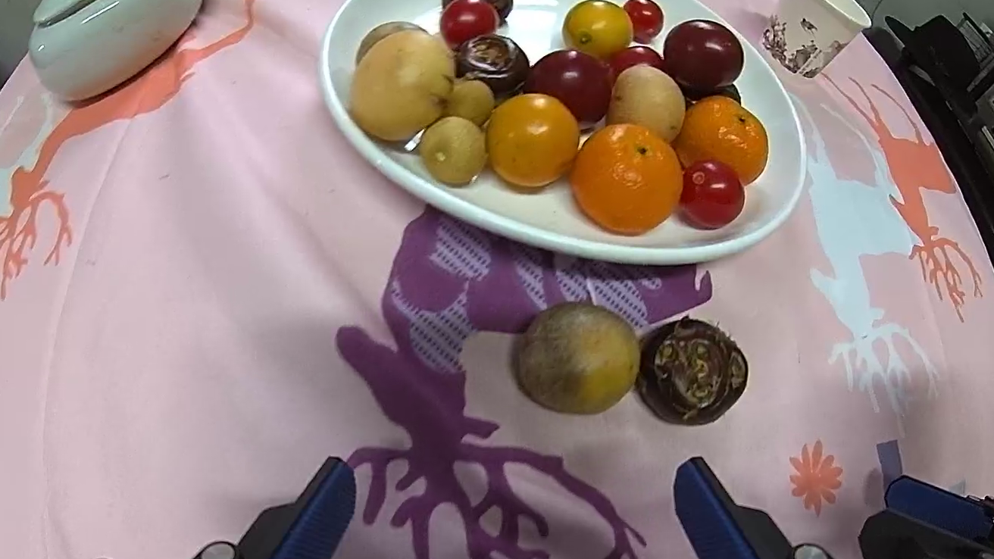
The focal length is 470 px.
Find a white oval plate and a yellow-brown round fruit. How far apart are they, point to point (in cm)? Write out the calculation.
White oval plate: pixel (377, 151), depth ~ 15.2 cm
Yellow-brown round fruit: pixel (578, 356), depth ~ 14.8 cm
Difference across the image ~ 10.0 cm
Depth difference = 15.2 - 14.8 = 0.4 cm
Straight-line distance = sqrt(difference across the image**2 + depth difference**2) = sqrt(10.0**2 + 0.4**2) = 10.0 cm
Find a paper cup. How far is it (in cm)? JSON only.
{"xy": [816, 21], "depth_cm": 21.4}
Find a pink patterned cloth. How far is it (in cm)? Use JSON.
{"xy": [209, 308], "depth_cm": 15.7}
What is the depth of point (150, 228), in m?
0.161
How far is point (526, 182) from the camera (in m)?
0.177
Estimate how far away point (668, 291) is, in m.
0.190
